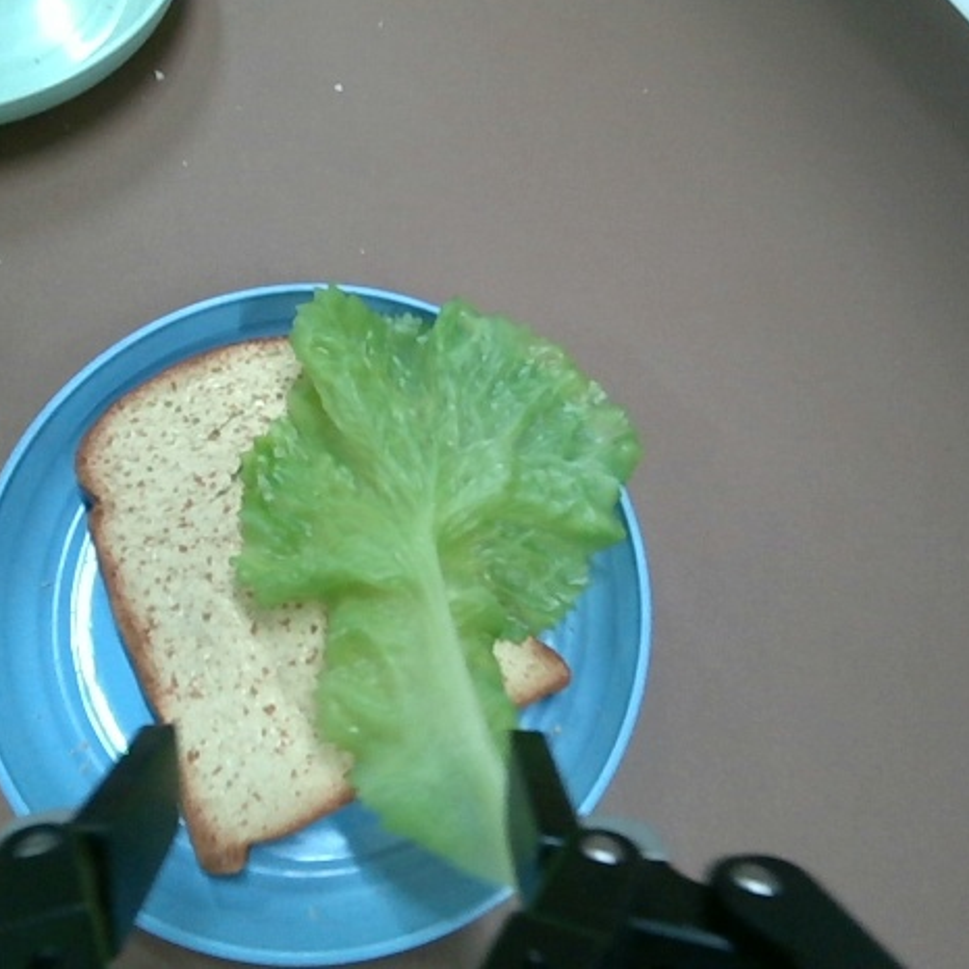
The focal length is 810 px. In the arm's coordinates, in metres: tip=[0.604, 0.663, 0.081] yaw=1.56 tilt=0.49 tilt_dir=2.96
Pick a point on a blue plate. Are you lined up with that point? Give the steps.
Blue plate: pixel (42, 681)
Going straight down, the gripper lands at: (341, 770)
Offset right in the image ~ -0.083 m
Offset up in the image ~ 0.025 m
Image right, in the arm's axes = (cos(yaw), sin(yaw)) = (cos(1.56), sin(1.56)) = (0.011, 1.000)
Image up, in the arm's axes = (-sin(yaw), cos(yaw)) = (-1.000, 0.011)
Move = offset right * image right + offset up * image up = -0.083 * (0.011, 1.000) + 0.025 * (-1.000, 0.011) = (-0.026, -0.083) m
Goal = tip + move = (0.604, 0.663) + (-0.026, -0.083) = (0.578, 0.580) m
Length of the move = sqrt((-0.026)**2 + (-0.083)**2) = 0.087 m
Lined up (within 0.02 m)? 0.087 >= 0.02, so no
